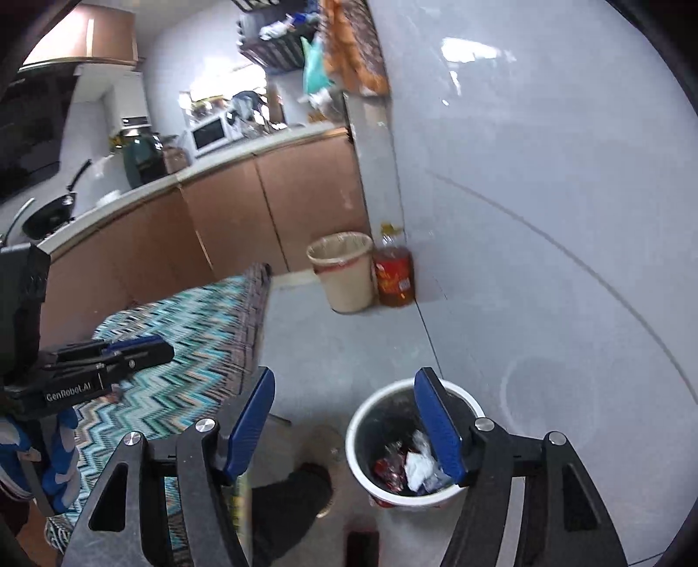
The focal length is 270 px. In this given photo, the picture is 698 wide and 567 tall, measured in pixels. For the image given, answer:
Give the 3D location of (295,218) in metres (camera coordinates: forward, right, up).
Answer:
(1.246, -0.240, 0.412)

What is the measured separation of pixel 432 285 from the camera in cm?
79.2

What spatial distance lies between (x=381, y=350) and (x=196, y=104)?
199.8 cm

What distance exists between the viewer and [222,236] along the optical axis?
1.29m

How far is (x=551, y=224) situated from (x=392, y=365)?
0.77 meters

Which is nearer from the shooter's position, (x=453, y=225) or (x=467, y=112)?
(x=467, y=112)

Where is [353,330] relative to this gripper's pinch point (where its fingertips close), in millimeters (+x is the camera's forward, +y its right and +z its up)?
(955, 33, -74)

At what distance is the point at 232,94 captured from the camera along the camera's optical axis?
1314 millimetres

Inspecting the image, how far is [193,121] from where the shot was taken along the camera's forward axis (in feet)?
4.43

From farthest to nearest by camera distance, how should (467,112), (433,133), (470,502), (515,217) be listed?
1. (433,133)
2. (467,112)
3. (515,217)
4. (470,502)

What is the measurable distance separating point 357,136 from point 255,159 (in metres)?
0.50

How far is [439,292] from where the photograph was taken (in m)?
0.70

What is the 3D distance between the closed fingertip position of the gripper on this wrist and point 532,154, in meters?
0.26

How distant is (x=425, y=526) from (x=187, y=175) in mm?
1659

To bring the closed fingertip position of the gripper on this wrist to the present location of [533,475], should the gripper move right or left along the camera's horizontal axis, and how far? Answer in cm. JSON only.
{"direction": "right", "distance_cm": 5.8}

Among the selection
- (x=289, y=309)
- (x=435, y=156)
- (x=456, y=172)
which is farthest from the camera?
(x=289, y=309)

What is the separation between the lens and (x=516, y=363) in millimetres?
306

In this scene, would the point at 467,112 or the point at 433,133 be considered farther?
the point at 433,133

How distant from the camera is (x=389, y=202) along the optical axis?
102.7cm

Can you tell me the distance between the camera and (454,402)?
0.284 ft

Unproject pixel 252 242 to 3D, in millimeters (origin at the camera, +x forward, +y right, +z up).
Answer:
(1314, -482, 316)

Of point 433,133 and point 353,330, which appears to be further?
point 353,330

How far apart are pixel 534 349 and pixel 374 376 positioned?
66.0cm

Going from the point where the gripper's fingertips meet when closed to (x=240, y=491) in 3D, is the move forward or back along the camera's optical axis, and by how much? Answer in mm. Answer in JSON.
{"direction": "forward", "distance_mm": 76}

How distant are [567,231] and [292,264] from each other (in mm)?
1316

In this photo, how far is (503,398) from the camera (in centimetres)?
35.4

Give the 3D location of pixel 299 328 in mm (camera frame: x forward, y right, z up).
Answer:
(1163, -199, -108)
